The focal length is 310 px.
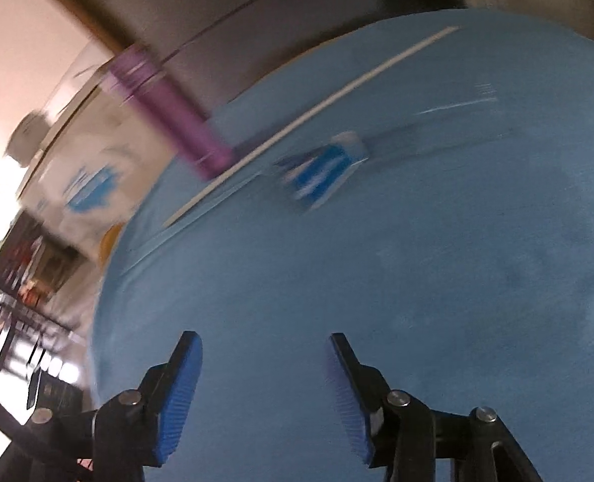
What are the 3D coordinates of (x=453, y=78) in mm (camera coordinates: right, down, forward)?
(167, -167, 259)

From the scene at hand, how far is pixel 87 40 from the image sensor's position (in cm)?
106.3

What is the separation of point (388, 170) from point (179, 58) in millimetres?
653

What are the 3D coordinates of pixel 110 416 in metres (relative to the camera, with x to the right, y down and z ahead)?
(-0.044, 0.043, 0.056)

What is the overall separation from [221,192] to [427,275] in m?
0.249

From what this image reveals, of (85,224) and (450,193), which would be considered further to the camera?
(85,224)

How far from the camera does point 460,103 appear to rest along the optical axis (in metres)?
0.232

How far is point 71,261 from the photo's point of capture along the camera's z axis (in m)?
2.584

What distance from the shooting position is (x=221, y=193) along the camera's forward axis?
0.340m

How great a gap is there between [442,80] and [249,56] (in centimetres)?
51.7

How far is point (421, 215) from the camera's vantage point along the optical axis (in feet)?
0.630

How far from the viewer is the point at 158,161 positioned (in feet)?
3.119

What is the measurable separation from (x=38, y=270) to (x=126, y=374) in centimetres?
326.7

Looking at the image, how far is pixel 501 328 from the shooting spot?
127 millimetres

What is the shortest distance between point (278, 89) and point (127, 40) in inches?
51.82

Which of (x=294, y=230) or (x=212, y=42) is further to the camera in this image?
(x=212, y=42)

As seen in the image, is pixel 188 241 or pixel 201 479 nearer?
pixel 201 479

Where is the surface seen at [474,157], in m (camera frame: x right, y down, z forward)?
(0.132, -0.062, 0.194)

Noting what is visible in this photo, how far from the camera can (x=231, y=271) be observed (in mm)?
254

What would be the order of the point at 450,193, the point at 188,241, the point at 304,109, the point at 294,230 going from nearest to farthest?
1. the point at 450,193
2. the point at 294,230
3. the point at 188,241
4. the point at 304,109

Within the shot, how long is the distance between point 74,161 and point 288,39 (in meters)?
0.903

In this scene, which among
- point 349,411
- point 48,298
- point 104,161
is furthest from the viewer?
point 48,298

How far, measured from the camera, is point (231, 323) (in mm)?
219
